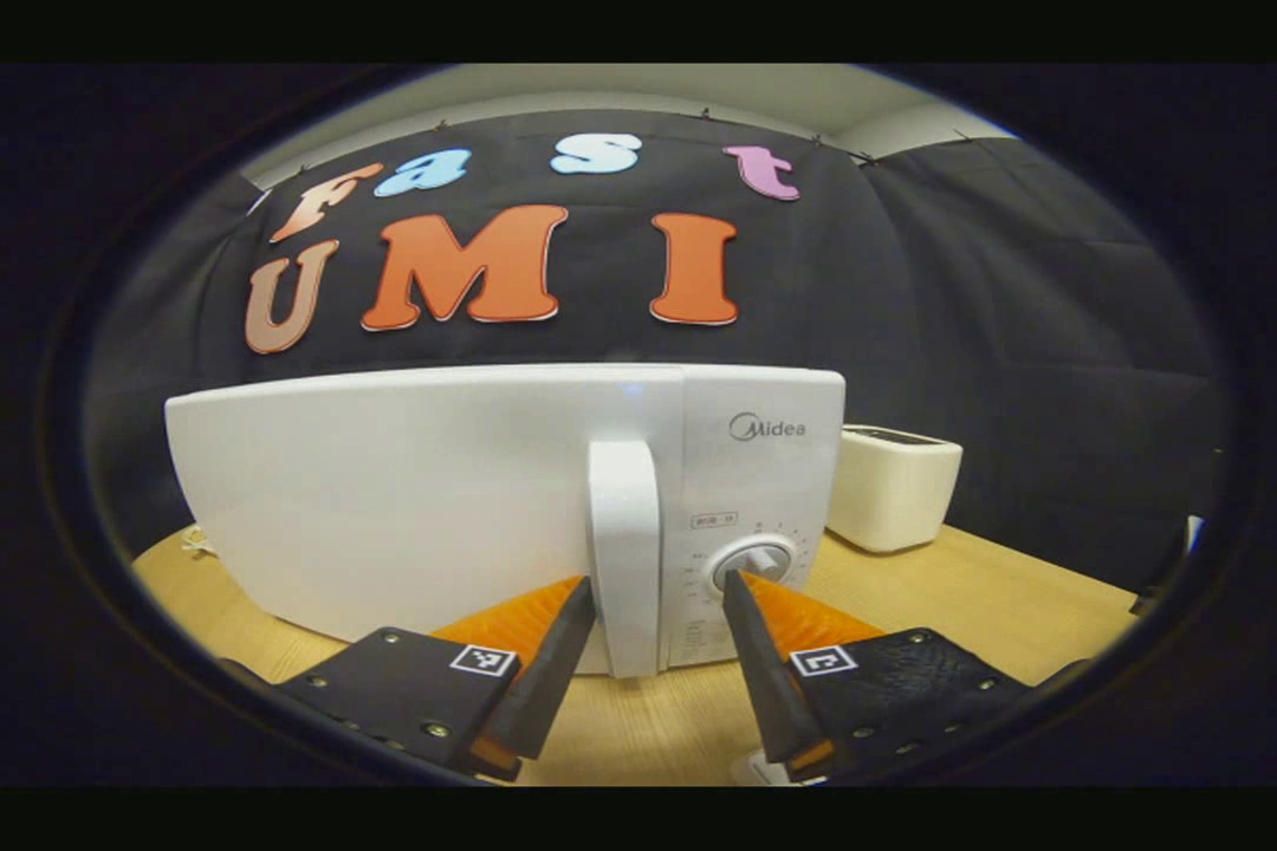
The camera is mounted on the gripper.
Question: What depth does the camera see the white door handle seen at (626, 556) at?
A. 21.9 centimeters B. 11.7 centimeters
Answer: B. 11.7 centimeters

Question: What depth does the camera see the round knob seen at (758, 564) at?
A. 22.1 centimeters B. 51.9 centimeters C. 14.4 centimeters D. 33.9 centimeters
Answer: C. 14.4 centimeters

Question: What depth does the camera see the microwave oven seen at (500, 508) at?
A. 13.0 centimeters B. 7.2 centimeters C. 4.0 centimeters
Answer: A. 13.0 centimeters

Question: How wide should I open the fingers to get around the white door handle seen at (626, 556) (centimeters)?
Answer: 2.3 centimeters

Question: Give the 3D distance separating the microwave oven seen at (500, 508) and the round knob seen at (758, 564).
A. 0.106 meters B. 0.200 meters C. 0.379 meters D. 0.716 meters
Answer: A. 0.106 meters

